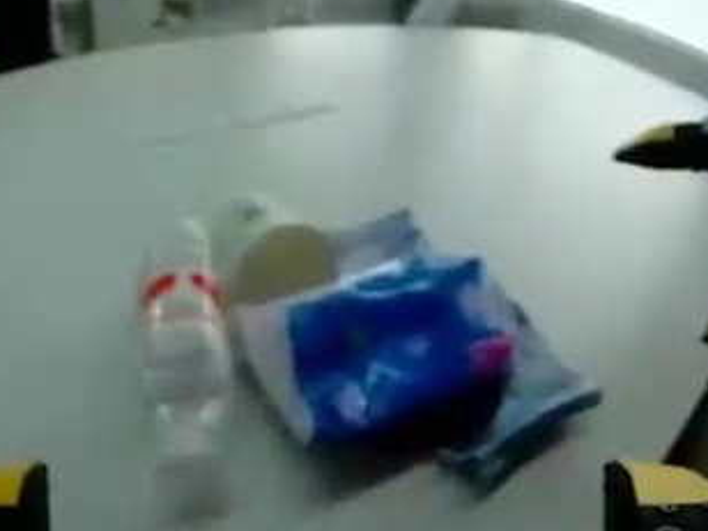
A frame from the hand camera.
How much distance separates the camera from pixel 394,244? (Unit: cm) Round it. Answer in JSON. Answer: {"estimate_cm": 38}
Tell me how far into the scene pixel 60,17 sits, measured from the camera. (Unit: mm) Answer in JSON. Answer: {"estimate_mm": 2393}
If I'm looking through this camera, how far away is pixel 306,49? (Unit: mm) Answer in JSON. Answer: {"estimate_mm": 985}
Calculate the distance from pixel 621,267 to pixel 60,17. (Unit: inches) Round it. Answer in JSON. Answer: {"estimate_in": 129}
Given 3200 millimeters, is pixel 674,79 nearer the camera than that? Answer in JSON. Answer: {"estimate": true}
